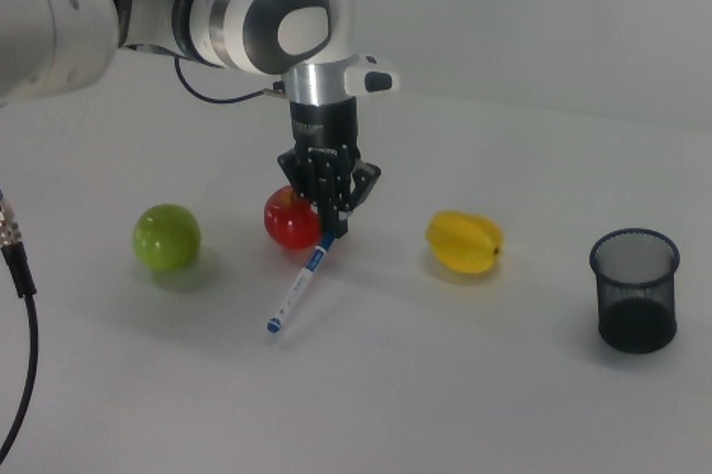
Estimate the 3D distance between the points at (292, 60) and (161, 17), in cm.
13.9
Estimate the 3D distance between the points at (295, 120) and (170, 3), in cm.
18.8
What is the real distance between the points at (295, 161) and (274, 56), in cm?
22.1
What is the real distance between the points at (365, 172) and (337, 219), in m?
0.08
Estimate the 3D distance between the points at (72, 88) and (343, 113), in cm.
34.4
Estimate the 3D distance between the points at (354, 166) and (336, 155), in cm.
2.4
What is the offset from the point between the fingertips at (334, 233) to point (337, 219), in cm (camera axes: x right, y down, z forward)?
0.7, -1.8, -2.3
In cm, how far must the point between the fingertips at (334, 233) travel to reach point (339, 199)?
6.0
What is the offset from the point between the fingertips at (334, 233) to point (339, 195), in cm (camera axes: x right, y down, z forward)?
1.1, -4.8, -4.1
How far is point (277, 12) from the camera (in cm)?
88.9
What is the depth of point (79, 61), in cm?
71.1
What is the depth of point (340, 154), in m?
1.05
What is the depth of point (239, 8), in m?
0.89
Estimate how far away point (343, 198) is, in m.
1.09
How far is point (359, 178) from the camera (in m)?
1.05
